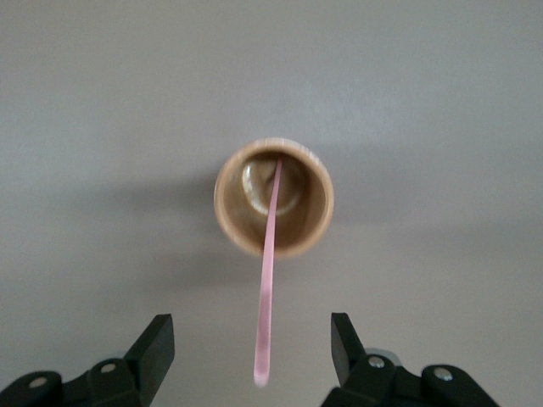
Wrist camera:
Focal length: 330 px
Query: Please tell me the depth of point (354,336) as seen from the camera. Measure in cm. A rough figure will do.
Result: Roughly 13 centimetres.
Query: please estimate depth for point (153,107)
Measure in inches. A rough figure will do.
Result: Roughly 13 inches.
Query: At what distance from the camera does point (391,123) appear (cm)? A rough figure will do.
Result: Roughly 34 centimetres.
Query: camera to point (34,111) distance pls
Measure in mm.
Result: Roughly 339 millimetres.
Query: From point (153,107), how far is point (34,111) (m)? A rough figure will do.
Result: Roughly 0.13 metres.
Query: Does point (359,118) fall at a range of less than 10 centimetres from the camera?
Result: No.
